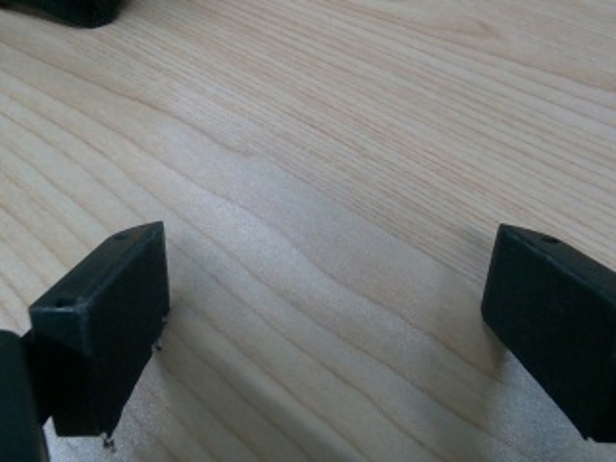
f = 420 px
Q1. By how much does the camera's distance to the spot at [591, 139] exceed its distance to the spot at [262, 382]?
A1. 0.037 m

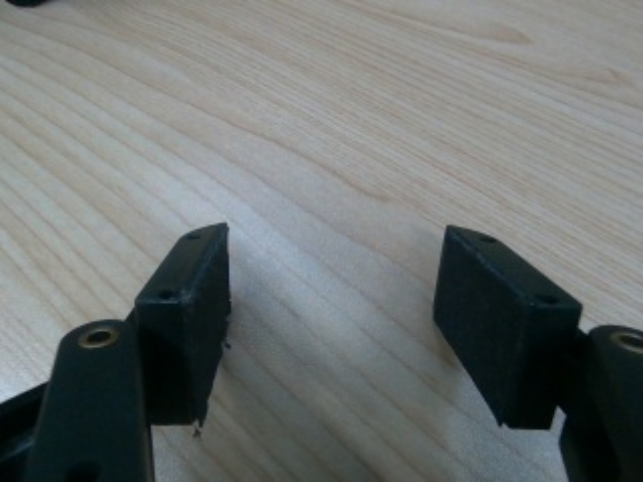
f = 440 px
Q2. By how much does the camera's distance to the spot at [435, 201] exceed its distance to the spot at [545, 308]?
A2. 0.060 m

